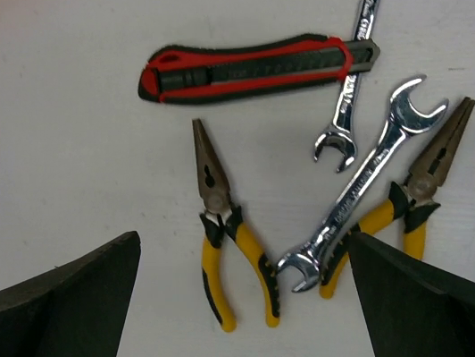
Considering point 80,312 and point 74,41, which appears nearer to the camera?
point 80,312

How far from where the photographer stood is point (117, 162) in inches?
10.92

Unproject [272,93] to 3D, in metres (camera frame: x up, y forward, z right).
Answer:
(0.057, 0.236, 0.024)

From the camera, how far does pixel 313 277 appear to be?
0.836ft

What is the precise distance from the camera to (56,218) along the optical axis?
300 mm

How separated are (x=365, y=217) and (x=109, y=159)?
197 mm

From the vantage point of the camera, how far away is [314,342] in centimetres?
26.9

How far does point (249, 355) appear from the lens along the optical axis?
284 mm

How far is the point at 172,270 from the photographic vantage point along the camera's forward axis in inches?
11.20

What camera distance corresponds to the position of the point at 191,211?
271mm

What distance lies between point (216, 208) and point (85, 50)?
0.153 m

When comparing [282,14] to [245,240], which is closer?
[282,14]

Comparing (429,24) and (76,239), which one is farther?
(76,239)

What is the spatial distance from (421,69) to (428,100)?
0.77 inches

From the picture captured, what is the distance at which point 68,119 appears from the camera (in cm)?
28.0

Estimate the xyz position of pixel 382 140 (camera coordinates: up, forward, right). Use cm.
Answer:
(2.5, 22.9, 9.6)

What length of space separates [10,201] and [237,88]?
0.741 feet
